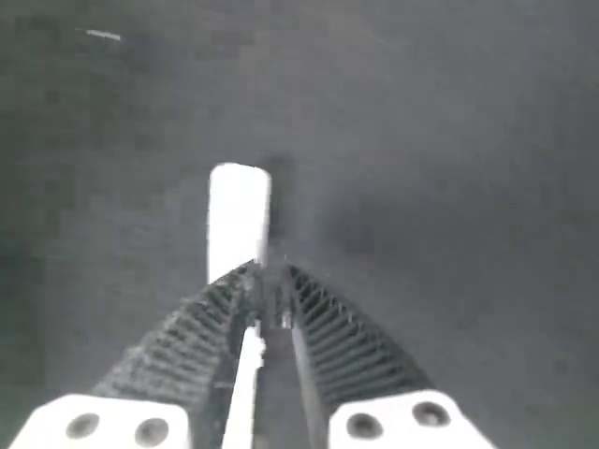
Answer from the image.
Let me know the depth of the spot at (100,338). Give it in m.
=> 0.167 m
how far between the spot at (100,338) and the spot at (200,123)
Give it in m.
=> 0.093 m
If you measured straight from the spot at (503,123) to the spot at (162,199) with a ruler, what would you get, in m?
=> 0.120 m
Guess how far the spot at (162,199) is from the lens. Give it in m.
=> 0.151 m
Work out how far the spot at (200,123) is from the camera's viewpoint. Give it in m.
=> 0.144 m
Estimate the distance between the camera and the spot at (410,180). Give it in m.
=> 0.148 m
Roughly how far is the spot at (295,41) from the spot at (410,180) in the actual scene, in m?
=> 0.060 m
